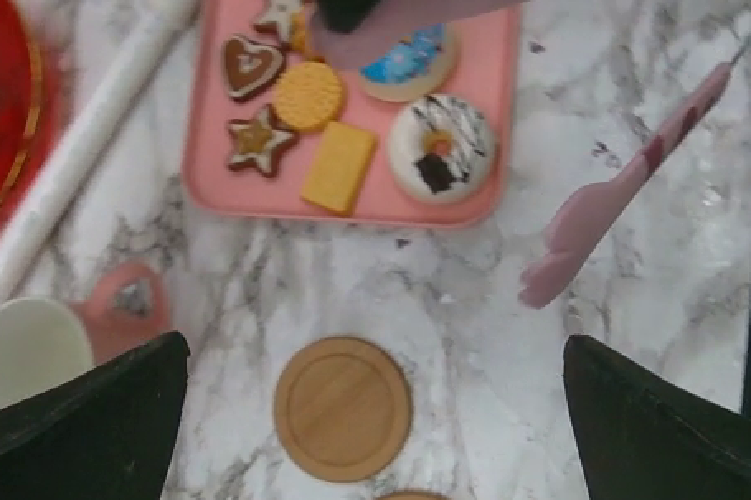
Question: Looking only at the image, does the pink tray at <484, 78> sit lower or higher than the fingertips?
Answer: higher

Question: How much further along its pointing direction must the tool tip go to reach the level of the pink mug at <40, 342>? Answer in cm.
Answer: 13.3

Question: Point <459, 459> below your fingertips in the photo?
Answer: yes

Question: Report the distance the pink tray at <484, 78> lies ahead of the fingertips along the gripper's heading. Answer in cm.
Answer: 28.0

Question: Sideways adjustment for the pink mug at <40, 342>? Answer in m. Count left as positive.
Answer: 0.211

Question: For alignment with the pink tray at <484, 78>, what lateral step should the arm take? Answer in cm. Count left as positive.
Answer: -5.9

